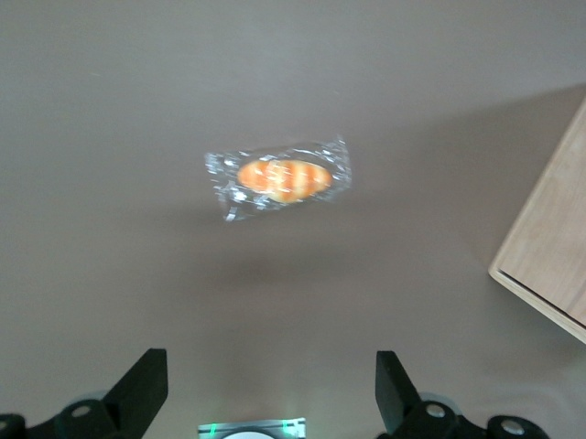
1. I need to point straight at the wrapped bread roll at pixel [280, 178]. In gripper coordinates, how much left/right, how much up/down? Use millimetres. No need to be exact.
left by 6 and up by 60
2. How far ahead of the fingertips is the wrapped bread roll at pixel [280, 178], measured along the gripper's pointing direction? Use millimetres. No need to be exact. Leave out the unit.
336
